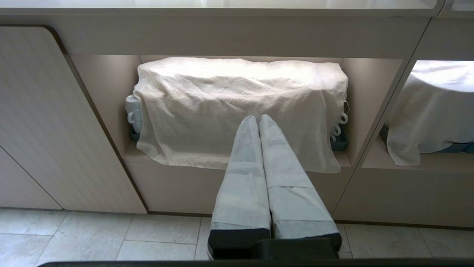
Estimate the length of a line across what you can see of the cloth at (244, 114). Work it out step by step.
True size ≈ 67.6 cm
Endpoints: (142, 111), (339, 117)
Size in the image = √((339 − 142)² + (117 − 111)²) = 197 px
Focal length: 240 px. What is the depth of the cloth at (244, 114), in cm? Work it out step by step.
Distance from the camera = focal length × true size ÷ size in the image = 240 × 67.6 ÷ 197 = 82.4 cm
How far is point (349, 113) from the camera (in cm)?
85.4
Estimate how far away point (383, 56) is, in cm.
55.5
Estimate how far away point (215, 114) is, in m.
0.825
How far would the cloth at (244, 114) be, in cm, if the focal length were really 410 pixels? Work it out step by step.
Distance from the camera = focal length × true size ÷ size in the image = 410 × 67.6 ÷ 197 = 140.7 cm
